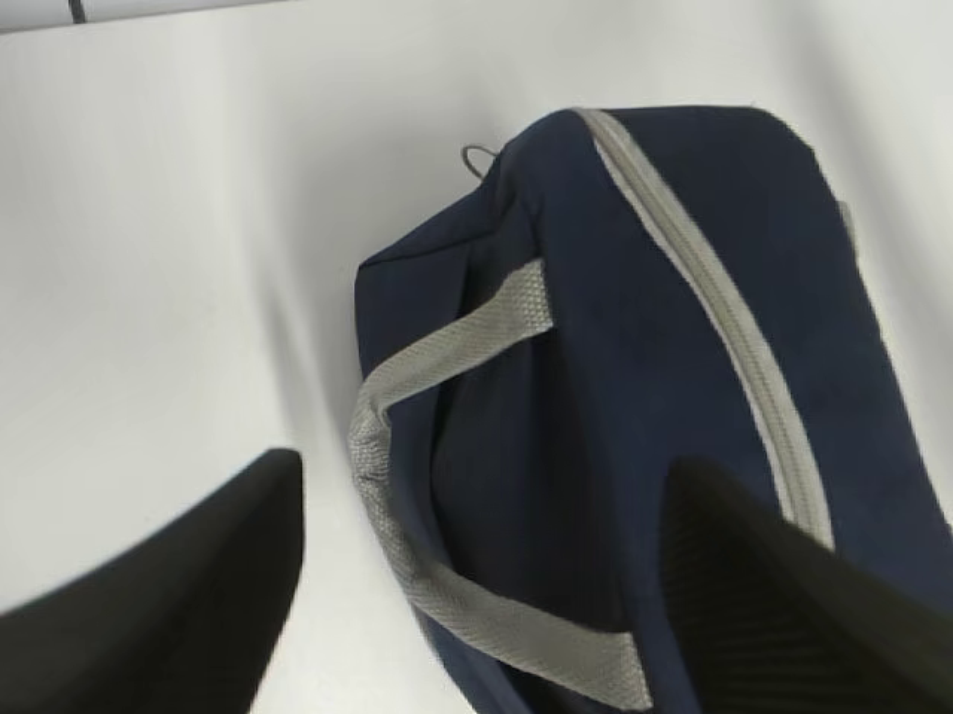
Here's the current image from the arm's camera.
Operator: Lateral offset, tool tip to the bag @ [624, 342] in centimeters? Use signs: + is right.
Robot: 4
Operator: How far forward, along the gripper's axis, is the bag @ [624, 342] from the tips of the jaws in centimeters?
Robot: 9
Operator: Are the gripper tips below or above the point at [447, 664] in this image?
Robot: above
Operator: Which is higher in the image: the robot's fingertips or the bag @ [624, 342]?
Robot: the bag @ [624, 342]
